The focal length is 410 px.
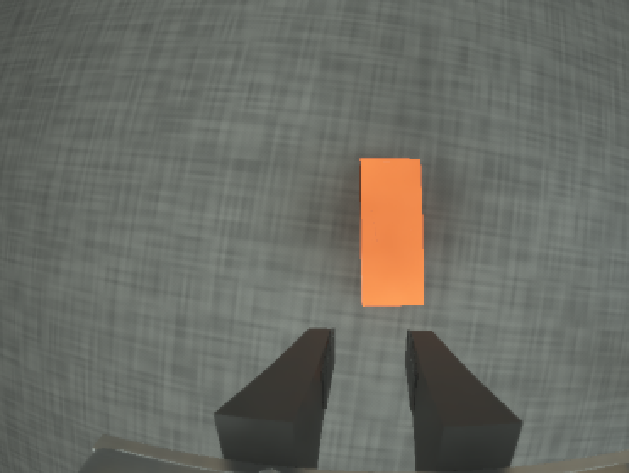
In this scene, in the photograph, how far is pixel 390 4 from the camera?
0.24 m

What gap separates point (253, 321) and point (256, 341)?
1.2 centimetres

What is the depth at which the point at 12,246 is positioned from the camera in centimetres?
25.2

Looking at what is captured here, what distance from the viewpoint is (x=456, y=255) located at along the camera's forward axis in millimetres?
226

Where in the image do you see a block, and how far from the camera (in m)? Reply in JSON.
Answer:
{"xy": [390, 233], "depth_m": 0.206}

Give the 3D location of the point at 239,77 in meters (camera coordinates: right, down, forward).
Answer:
(-0.048, -0.100, 0.244)

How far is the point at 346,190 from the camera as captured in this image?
234 millimetres

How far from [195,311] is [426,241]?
0.14 meters

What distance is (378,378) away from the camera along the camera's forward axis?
0.23m

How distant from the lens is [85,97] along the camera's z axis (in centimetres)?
25.3

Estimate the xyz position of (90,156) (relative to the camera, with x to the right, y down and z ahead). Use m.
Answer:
(-0.153, -0.054, 0.250)

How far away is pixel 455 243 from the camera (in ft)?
0.74

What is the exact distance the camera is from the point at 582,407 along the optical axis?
8.35 inches
